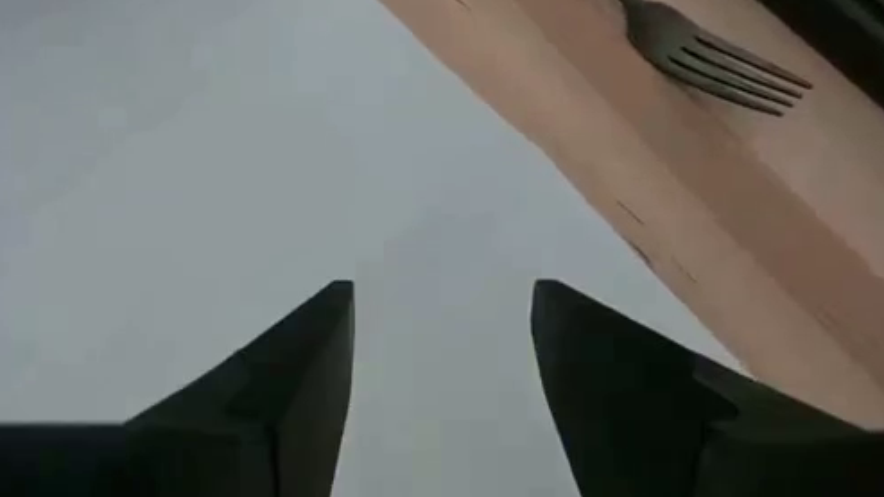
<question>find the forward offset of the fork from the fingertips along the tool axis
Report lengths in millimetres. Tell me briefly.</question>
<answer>The fork is 131 mm ahead.</answer>
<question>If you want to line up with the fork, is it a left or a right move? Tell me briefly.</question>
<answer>Confirmed: right.</answer>
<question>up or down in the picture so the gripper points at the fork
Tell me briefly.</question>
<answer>Up, in the camera frame.</answer>
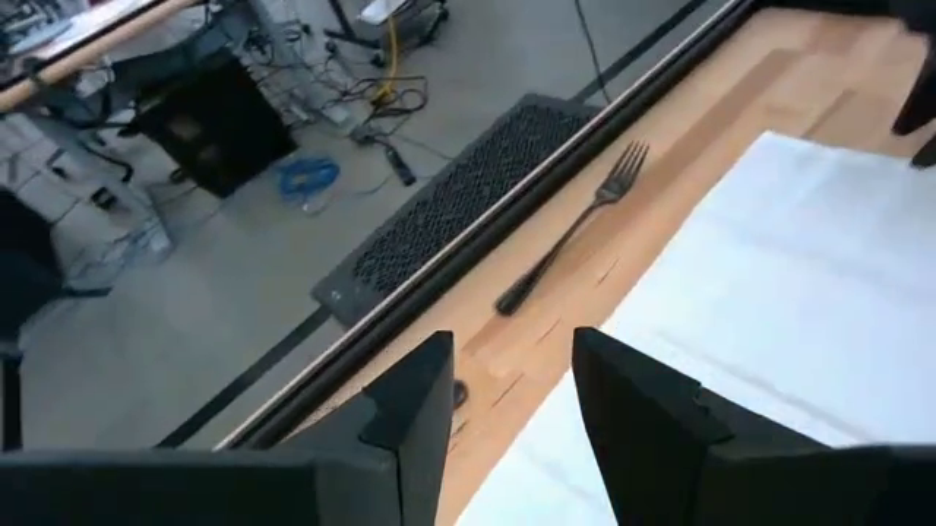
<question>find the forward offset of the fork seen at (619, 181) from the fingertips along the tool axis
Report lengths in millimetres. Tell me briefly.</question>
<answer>The fork is 342 mm ahead.</answer>
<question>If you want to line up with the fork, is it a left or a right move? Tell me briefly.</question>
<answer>Confirmed: right.</answer>
